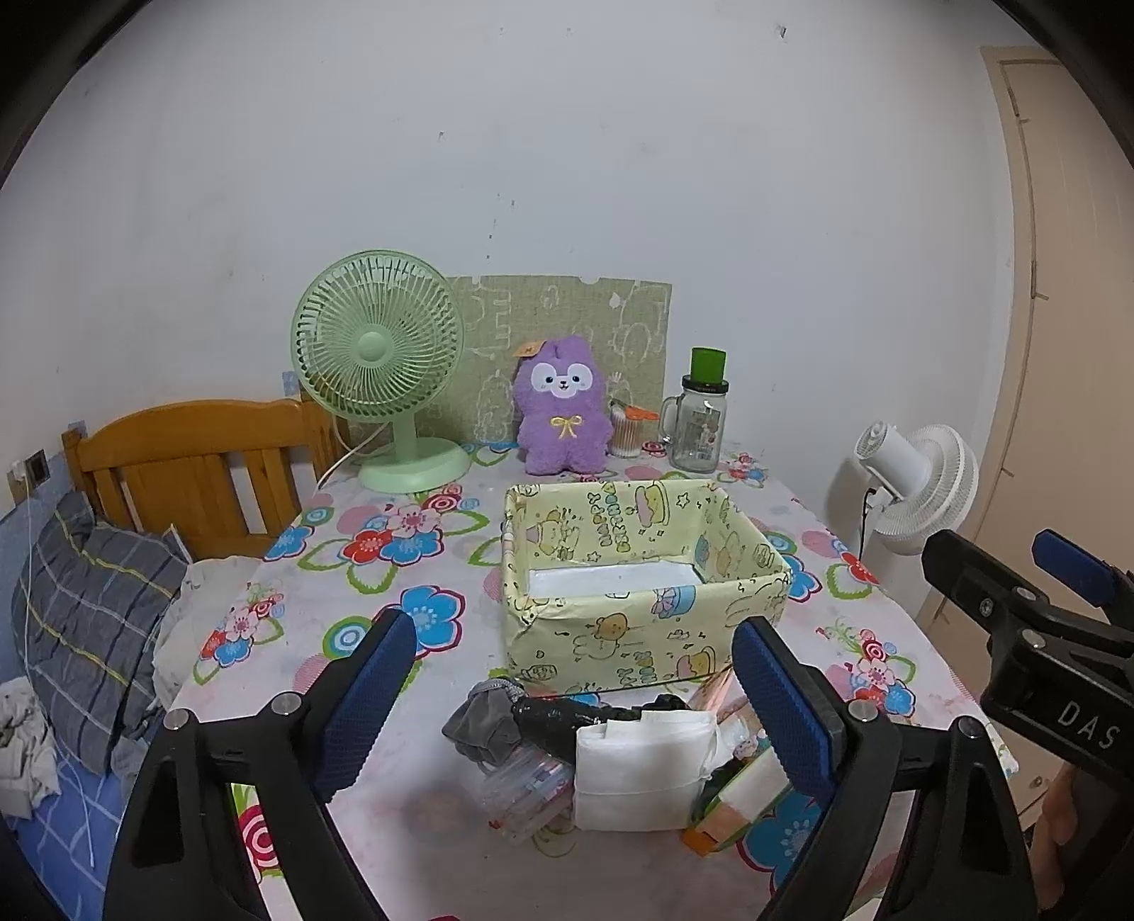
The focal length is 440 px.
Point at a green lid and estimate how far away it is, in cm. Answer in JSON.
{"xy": [706, 365], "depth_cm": 58.8}
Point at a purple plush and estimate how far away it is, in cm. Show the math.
Location: (557, 388)
Edge pixels: (520, 411), (604, 402)
Apparent size = sqrt((604 - 520)**2 + (411 - 402)**2) = 84 px
Real size ~ 12.4 cm
Depth = focal length * real size / apparent size = 440 * 12.4 / 84 = 65.0 cm
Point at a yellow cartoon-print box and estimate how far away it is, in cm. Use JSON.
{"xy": [659, 635], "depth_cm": 26.9}
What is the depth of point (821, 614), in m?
0.365
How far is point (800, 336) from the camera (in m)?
0.708
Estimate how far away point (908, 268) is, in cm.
64.4
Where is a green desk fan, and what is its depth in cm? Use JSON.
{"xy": [375, 327], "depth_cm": 42.6}
